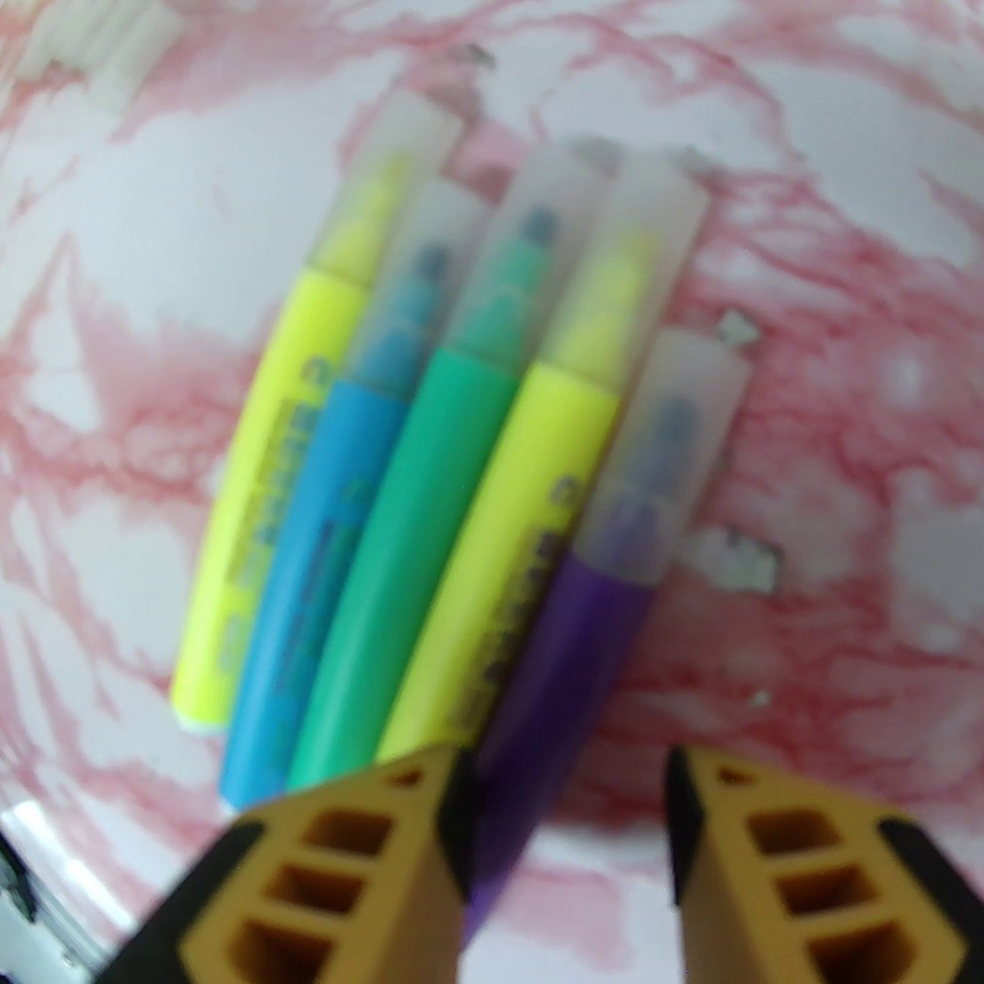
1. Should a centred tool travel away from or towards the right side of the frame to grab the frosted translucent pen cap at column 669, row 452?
towards
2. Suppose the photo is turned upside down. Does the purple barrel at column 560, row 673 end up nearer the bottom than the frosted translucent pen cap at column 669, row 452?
no
